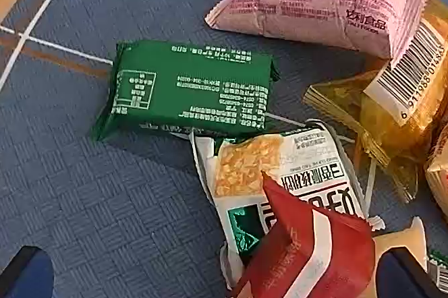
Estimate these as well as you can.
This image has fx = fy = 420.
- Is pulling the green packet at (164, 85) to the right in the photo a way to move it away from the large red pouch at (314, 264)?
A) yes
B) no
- B)
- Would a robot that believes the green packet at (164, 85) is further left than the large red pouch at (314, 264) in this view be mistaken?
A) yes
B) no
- B)
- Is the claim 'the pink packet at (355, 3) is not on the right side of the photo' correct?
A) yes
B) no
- B)
